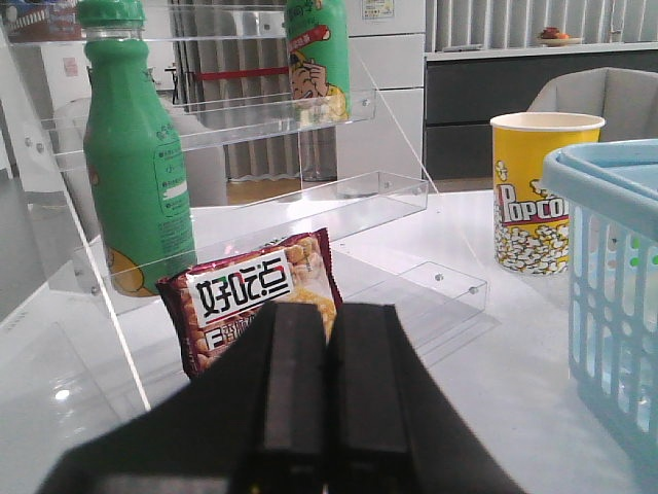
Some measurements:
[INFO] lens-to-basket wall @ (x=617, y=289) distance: 0.32 metres
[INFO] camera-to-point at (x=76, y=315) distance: 0.57 metres
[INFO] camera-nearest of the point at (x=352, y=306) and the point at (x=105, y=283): The point at (x=352, y=306)
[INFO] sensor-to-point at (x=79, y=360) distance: 0.49 metres
